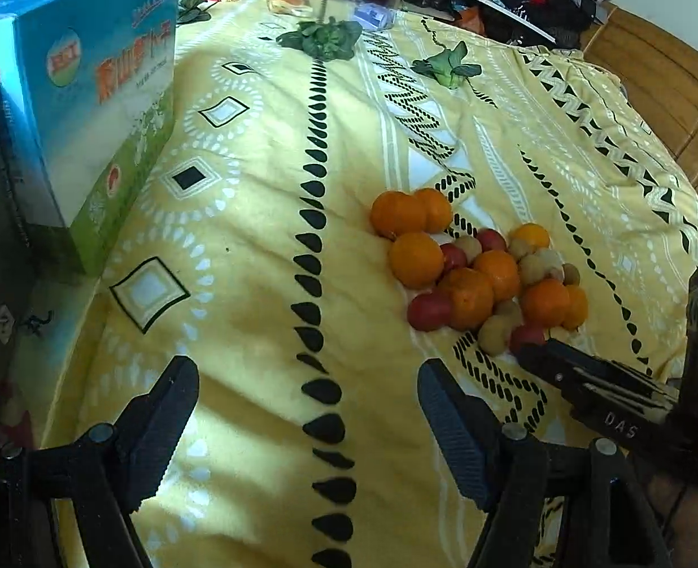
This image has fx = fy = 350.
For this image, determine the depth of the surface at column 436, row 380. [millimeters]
Approximately 98 millimeters.
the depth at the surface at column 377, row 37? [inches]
Roughly 26 inches.
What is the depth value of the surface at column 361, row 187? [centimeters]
That's 27 centimeters.
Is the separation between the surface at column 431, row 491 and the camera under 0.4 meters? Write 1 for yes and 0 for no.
1
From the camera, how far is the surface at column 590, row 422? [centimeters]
Around 15 centimeters.
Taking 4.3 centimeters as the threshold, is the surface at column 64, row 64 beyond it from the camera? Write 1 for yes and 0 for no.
1
